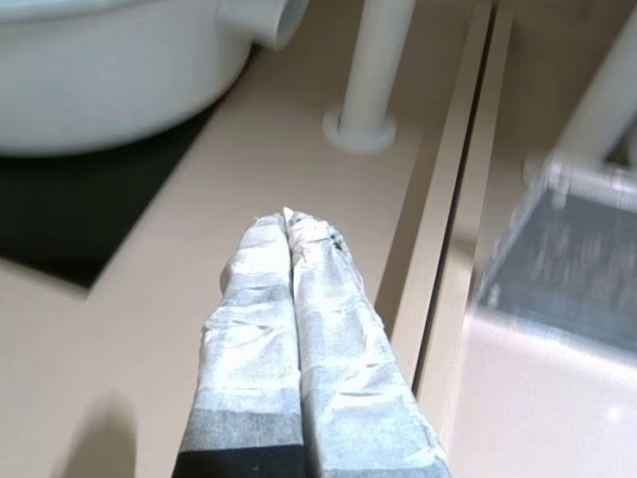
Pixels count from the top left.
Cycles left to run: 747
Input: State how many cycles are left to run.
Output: 747 cycles
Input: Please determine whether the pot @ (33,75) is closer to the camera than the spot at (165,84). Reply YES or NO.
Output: YES
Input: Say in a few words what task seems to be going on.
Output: Unclear, perhaps reaching toward the white objects
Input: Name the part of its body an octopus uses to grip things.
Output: An octopus grips things with the suckers on its arms.
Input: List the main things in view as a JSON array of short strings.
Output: ["two wrapped gripper fingers", "rounded white container", "white post with a round base", "clear box-like object", "beige surface", "dark area beneath the container"]
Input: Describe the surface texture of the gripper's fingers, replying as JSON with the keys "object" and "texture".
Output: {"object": "gripper fingers", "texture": "wrinkled, like layers of wrapped tape"}
